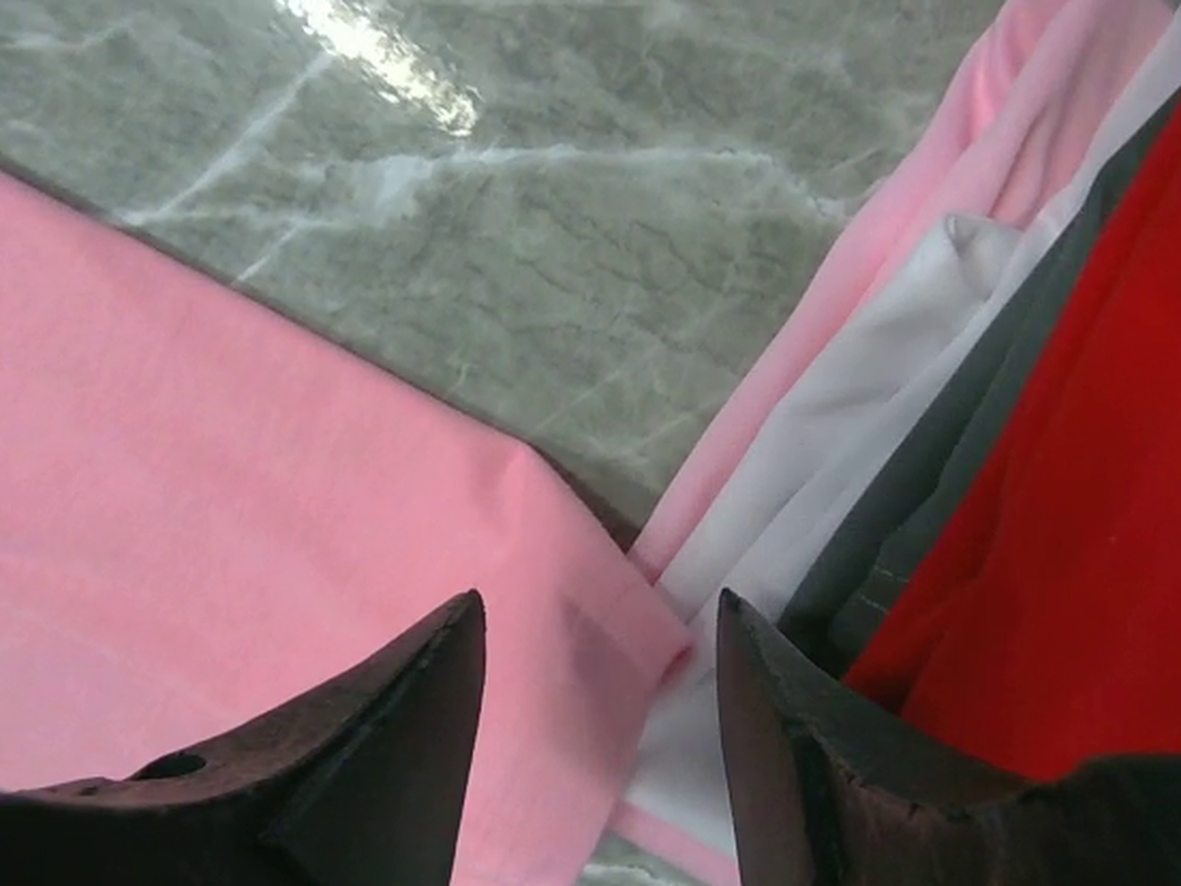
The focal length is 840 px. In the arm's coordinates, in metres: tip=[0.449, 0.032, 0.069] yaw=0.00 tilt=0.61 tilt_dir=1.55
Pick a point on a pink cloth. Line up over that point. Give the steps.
Pink cloth: at (189, 508)
Going straight down, the gripper lands at: (602, 553)
Error right in the image ≈ -0.099 m
Error up in the image ≈ 0.006 m
Image right, in the arm's axes = (cos(yaw), sin(yaw)) = (cos(0.00), sin(0.00)) = (1.000, 0.000)
Image up, in the arm's axes = (-sin(yaw), cos(yaw)) = (0.000, 1.000)
Move = error right × image right + error up × image up = -0.099 × (1.000, 0.000) + 0.006 × (0.000, 1.000) = (-0.099, 0.006) m
Target = tip + move = (0.449, 0.032) + (-0.099, 0.006) = (0.350, 0.038) m
Distance to move = √((-0.099)² + 0.006²) = 0.099 m
Lined up before the move (within 0.02 m)? 0.099 ≥ 0.02, so no
